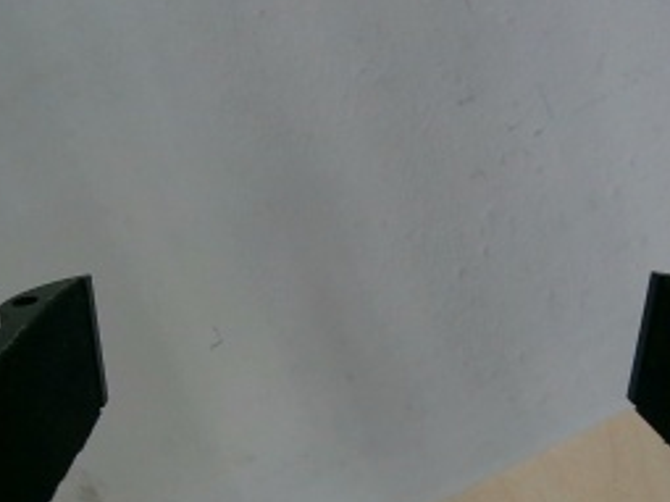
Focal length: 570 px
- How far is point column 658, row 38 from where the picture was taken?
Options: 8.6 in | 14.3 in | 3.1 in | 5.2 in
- 8.6 in
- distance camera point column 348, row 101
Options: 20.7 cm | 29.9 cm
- 20.7 cm
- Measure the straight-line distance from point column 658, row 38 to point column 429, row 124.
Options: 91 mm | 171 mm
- 91 mm
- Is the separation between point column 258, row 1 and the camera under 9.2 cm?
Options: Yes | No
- No
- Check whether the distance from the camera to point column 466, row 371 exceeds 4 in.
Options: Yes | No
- Yes
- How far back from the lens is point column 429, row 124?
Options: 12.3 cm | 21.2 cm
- 21.2 cm
